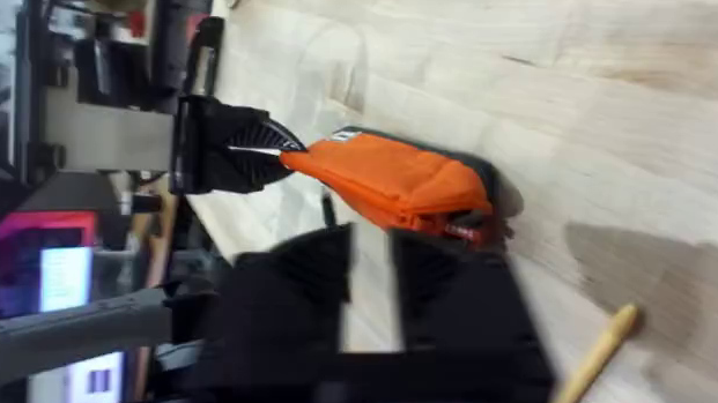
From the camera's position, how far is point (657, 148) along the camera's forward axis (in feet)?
0.81

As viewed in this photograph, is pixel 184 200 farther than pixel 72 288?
No

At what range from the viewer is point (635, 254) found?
0.26 metres

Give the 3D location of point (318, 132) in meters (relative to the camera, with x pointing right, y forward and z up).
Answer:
(-0.053, 0.549, 0.090)

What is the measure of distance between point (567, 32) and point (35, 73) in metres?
0.39

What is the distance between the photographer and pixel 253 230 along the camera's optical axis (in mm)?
705

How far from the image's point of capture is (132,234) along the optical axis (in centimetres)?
215.8

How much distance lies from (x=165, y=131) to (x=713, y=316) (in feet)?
1.45

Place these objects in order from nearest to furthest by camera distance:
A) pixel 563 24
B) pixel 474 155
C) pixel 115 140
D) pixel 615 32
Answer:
pixel 615 32 → pixel 563 24 → pixel 474 155 → pixel 115 140

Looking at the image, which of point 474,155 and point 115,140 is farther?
point 115,140

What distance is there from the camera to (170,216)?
1631mm

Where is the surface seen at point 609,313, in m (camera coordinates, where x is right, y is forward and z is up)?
(0.159, 0.266, -0.071)

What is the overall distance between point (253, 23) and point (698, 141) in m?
0.68

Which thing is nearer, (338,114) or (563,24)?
(563,24)

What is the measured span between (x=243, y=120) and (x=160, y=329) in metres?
0.28

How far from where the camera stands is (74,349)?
0.47 metres

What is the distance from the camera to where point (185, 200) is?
1.61 m

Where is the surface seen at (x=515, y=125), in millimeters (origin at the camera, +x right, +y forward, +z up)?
(119, 321, 59)

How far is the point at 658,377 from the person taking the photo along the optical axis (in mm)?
246

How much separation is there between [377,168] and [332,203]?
0.643ft

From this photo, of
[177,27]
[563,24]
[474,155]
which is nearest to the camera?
[563,24]

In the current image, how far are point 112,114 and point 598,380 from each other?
42.9 centimetres

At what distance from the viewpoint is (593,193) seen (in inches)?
10.79
